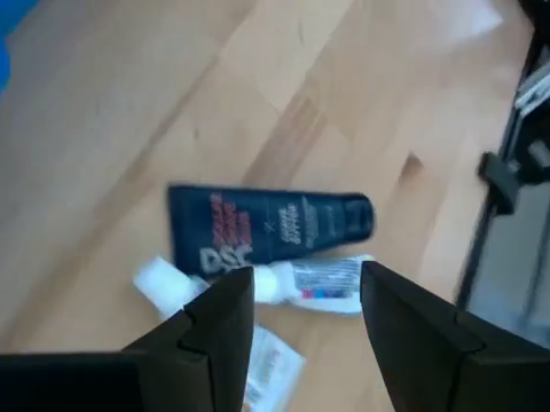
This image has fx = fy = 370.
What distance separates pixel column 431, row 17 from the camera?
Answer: Roughly 29.4 cm.
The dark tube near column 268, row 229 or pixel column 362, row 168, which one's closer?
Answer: The dark tube near column 268, row 229.
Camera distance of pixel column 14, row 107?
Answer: Roughly 14.3 cm.
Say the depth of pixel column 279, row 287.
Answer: Roughly 17.2 cm.
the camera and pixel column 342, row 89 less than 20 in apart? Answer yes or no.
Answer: Yes.
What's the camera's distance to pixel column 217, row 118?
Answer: Roughly 18.8 cm.
